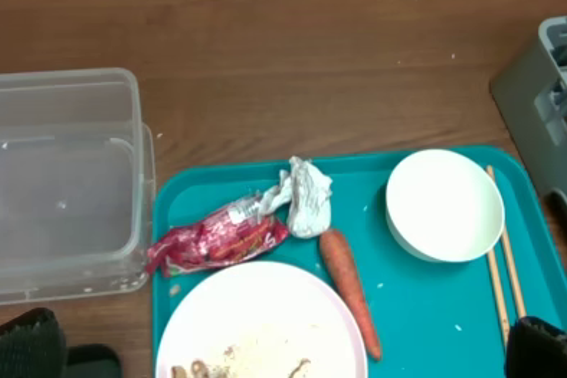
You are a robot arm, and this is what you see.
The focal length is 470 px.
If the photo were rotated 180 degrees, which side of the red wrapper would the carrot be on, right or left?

left

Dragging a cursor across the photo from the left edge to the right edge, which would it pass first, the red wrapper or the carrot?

the red wrapper

